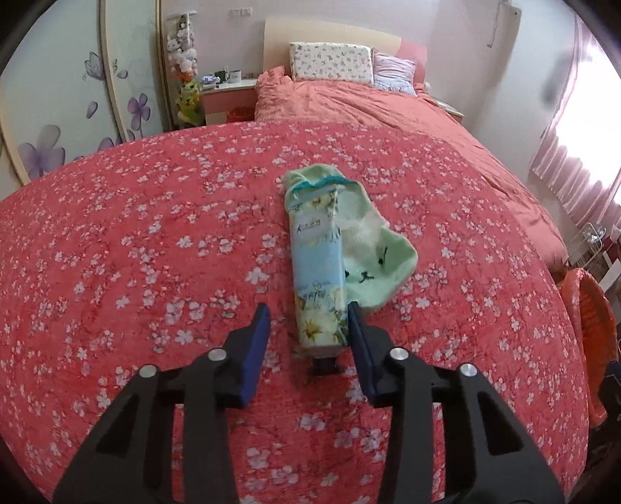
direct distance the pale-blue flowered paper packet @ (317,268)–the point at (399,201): 0.127m.
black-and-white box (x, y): Black-and-white box not visible.
